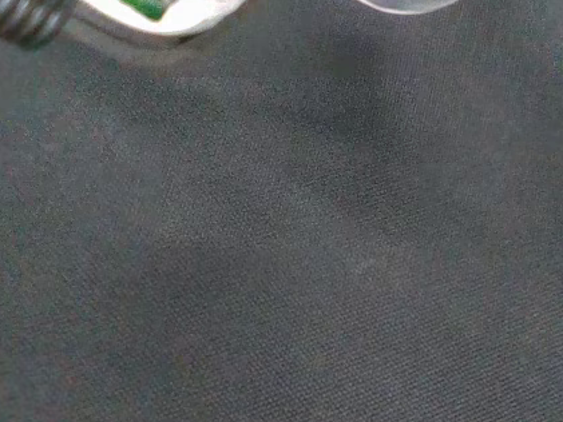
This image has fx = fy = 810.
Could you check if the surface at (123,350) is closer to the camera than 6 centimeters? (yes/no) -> No
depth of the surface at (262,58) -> 17.1 centimeters
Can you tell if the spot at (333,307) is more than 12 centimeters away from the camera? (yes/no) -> Yes
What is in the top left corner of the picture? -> It is a dark, ridged, coil-like object, only partly in view.
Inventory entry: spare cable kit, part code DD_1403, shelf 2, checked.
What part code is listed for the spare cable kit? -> DD_1403
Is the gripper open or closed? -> I can't tell, because the gripper's jaws aren't clearly visible in this photo.
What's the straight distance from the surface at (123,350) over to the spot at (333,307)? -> 3.9 centimeters
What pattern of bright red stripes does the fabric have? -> The fabric has no red stripes; it is a plain dark grey weave.
